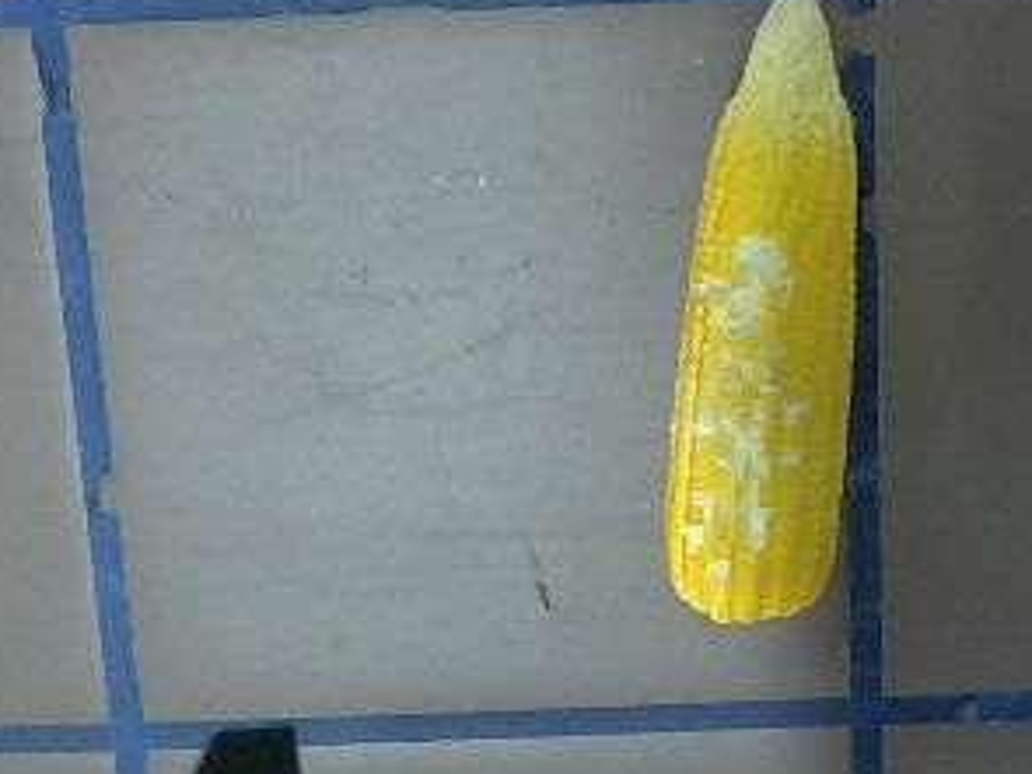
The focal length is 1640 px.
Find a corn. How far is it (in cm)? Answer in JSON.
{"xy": [760, 418], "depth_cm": 44.4}
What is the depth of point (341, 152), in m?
0.479
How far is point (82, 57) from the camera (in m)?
0.473
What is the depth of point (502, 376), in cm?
49.4
